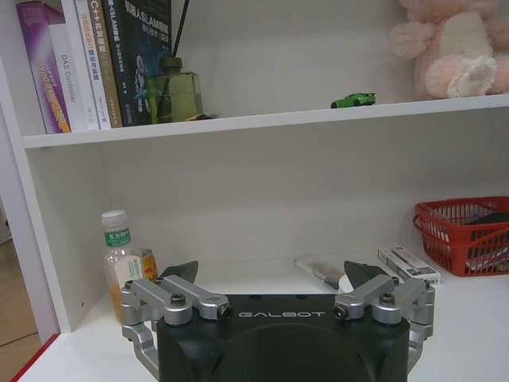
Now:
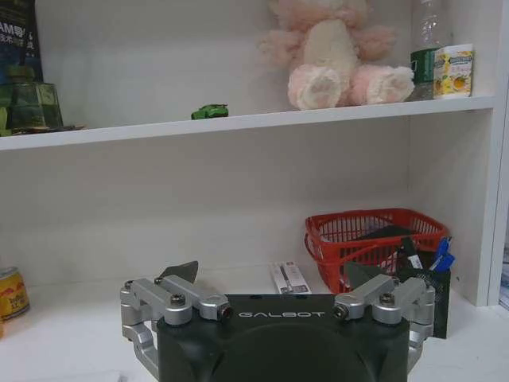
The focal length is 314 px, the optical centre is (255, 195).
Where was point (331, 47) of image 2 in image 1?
[469, 38]
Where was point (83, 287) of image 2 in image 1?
[197, 271]
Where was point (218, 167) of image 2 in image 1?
[331, 156]
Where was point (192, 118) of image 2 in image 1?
[333, 106]
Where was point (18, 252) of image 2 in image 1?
[134, 237]
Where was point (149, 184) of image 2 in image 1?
[264, 172]
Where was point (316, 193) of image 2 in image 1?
[423, 181]
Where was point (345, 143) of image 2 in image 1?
[454, 133]
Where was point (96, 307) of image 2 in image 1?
[224, 288]
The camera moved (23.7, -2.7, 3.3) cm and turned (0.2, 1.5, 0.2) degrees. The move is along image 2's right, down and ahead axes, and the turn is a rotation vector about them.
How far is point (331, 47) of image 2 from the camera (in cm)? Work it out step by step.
Match in image 1: (469, 38)
Lens distortion: small
Without the rotation = (469, 38) rotated by (-0.2, -1.5, -0.2) degrees = (456, 41)
Shift in x = 456 - 331 = 125 px
Pixels from centre = 456 - 255 = 201 px
Depth = (focal length · move right - pixels from centre · move ahead) / shift = (314 · 23.7 - 201 · 3.3) / 125 = (7441.8 - 663.3) / 125 = 6778.5 / 125 = 54.2 cm
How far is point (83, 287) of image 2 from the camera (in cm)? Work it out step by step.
Match in image 1: (197, 271)
Lens distortion: small
Without the rotation = (197, 271) rotated by (-0.2, -1.5, -0.2) degrees = (189, 273)
Shift in x = 189 - 83 = 106 px
Pixels from centre = 189 - 255 = -66 px
Depth = (focal length · move right - pixels from centre · move ahead) / shift = (314 · 23.7 - (-66) · 3.3) / 106 = (7441.8 - (-217.8)) / 106 = 7659.6 / 106 = 72.3 cm
